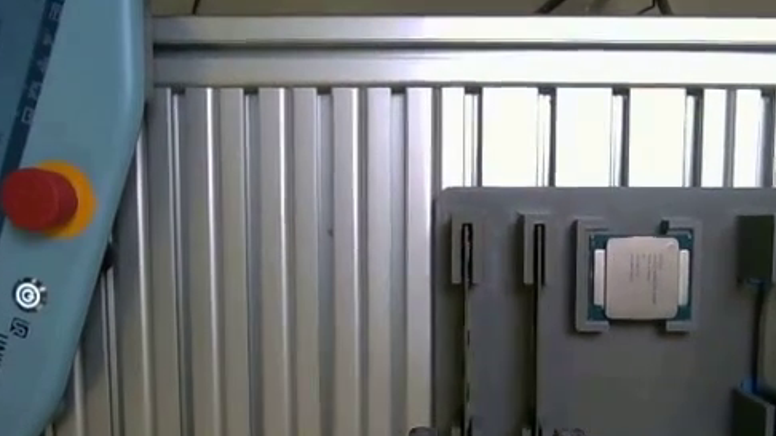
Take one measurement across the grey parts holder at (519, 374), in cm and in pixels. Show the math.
True size ~ 17.2 cm
Opposite edges: (435, 371), (751, 371)
Size in pixels = 751 - 435 = 316 px
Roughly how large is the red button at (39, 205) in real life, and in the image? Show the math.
True size ~ 2.9 cm
Opposite edges: (39, 168), (39, 230)
Size in pixels = 230 - 168 = 62 px
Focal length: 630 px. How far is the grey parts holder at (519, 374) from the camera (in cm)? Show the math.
Depth = focal length * true size / size in pixels = 630 * 17.2 / 316 = 34.3 cm
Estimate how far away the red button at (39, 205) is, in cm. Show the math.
Depth = focal length * true size / size in pixels = 630 * 2.9 / 62 = 29.5 cm
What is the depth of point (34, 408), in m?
0.316
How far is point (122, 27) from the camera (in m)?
0.295
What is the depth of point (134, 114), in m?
0.302
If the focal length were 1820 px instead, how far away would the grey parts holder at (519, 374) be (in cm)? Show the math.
Depth = focal length * true size / size in pixels = 1820 * 17.2 / 316 = 99.1 cm
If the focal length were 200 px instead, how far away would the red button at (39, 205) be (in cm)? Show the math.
Depth = focal length * true size / size in pixels = 200 * 2.9 / 62 = 9.4 cm
